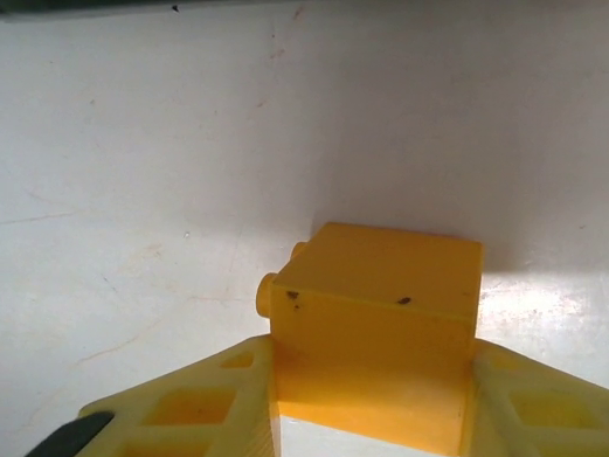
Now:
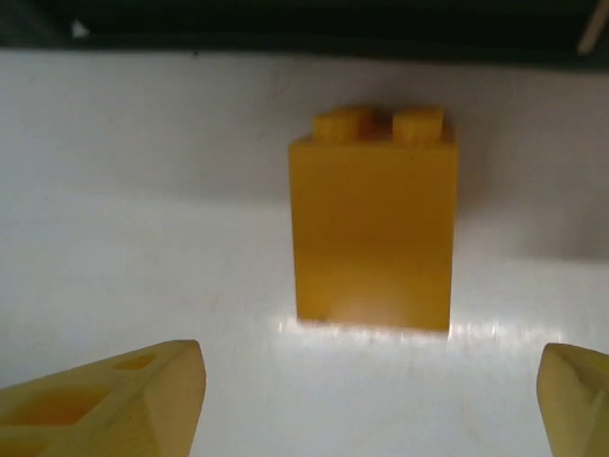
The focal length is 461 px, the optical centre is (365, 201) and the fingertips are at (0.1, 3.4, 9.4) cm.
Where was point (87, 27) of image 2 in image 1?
out of view
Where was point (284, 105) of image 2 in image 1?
[287, 66]
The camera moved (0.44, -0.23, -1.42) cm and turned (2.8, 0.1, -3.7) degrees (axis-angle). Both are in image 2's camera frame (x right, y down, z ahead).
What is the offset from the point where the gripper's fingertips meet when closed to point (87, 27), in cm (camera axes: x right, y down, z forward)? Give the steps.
In image 1: out of view, so can't triangulate
Estimated depth ≈ 8.4 cm
Right of the camera = (x − centre x) × depth / focal length = (87 − 365) × 8.4 / 461 = -5.1 cm
Down from the camera = (y − centre y) × depth / focal length = (27 − 201) × 8.4 / 461 = -3.2 cm
Offset = (right, down, depth) − fingertips = (-5.1, -3.2, 8.4) − (0.1, 3.4, 9.4) = (-5.2, -6.6, -1.0) cm
Would the fingertips close on that exact spot? no
